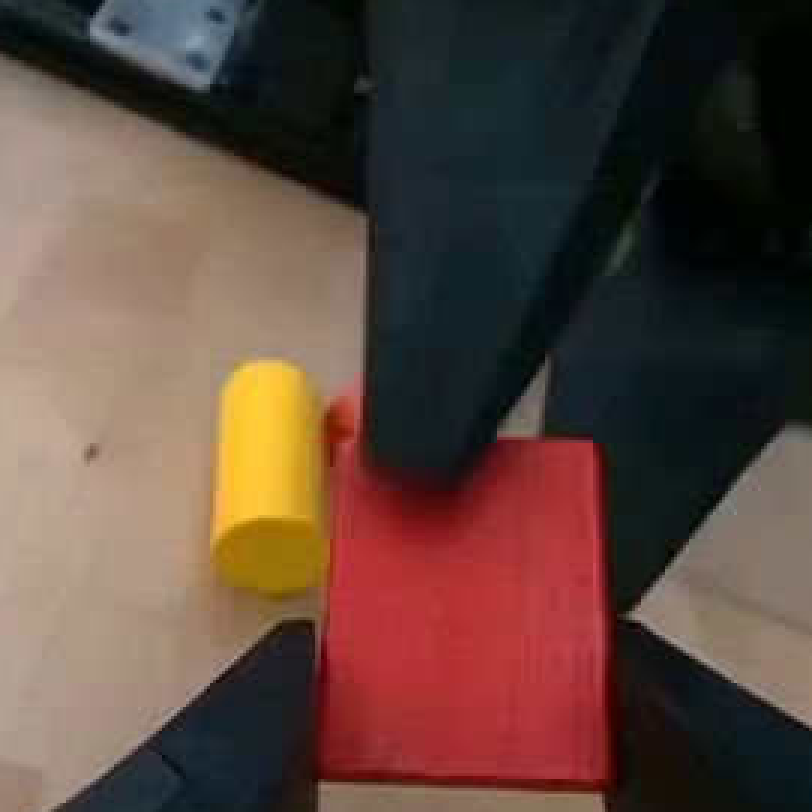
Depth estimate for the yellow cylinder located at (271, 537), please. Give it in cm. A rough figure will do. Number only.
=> 24
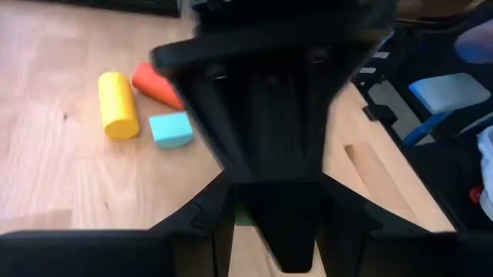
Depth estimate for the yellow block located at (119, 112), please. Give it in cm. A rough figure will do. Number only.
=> 22
